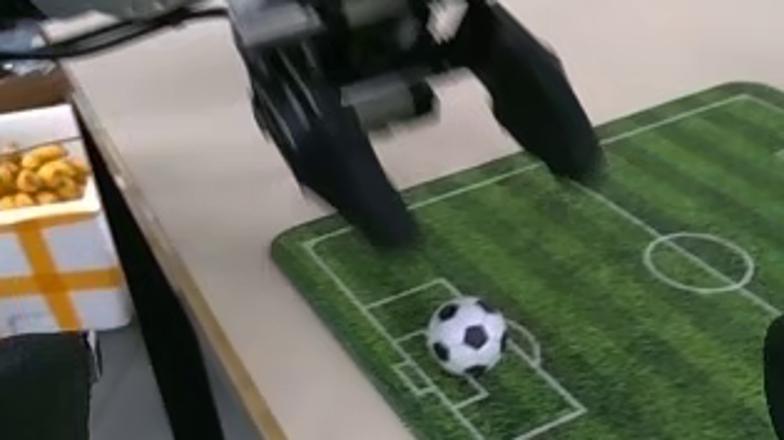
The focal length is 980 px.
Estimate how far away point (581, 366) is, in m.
0.283
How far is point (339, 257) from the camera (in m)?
0.346
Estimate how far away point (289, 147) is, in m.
0.266
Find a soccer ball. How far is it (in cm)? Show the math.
Position in the image: (469, 336)
Opposite edges: (429, 338), (506, 338)
Size in pixels = 506 − 429 = 77 px
Physical size ≈ 2.2 cm
Depth = focal length × physical size ÷ size in pixels = 980 × 2.2 ÷ 77 = 28.0 cm
